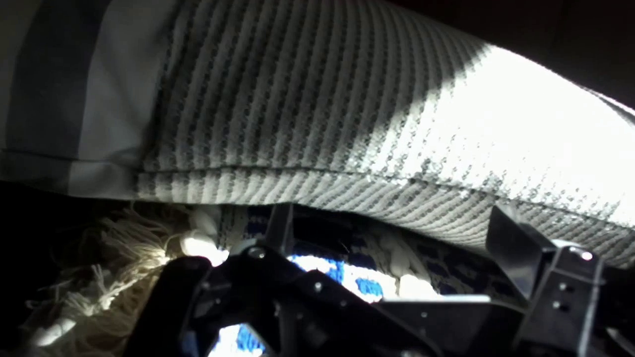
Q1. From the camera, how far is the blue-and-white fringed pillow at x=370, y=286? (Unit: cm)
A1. Roughly 21.9 cm.

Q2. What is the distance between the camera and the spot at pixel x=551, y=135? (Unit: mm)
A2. Roughly 192 mm.

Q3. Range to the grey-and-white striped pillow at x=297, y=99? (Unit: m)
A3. Roughly 0.160 m.

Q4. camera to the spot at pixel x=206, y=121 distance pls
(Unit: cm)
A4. Roughly 15.1 cm.

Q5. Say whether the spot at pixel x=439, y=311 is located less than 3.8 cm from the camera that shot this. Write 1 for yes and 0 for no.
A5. 0

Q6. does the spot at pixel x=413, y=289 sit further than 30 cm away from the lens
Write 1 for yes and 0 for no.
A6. 0

